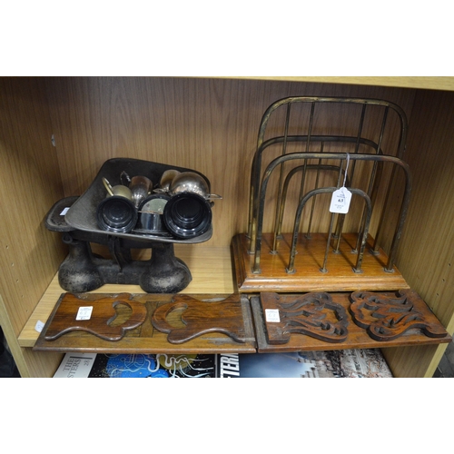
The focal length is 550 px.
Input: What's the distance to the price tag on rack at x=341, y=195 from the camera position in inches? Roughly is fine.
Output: 36
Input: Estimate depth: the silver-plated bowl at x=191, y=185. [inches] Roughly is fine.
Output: 37
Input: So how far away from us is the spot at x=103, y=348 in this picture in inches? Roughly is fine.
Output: 35
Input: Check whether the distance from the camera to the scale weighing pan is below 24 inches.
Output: no
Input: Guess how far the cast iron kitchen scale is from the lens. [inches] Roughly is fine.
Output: 38
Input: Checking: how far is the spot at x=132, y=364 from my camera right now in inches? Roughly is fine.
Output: 40
